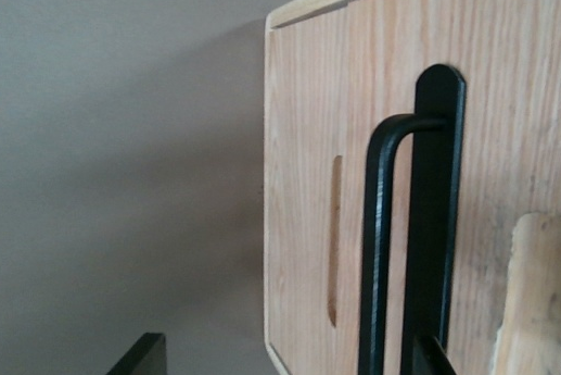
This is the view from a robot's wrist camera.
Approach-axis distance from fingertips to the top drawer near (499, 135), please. 9mm
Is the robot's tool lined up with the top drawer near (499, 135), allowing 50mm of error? nope
